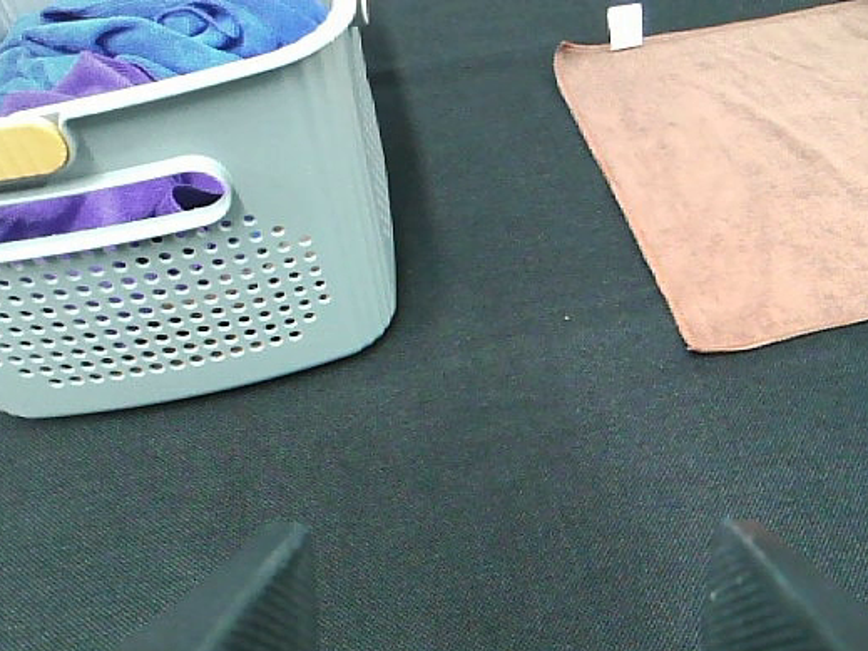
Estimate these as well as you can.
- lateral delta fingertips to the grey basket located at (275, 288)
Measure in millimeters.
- 111mm to the left
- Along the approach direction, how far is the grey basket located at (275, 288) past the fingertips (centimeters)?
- ~29.5cm
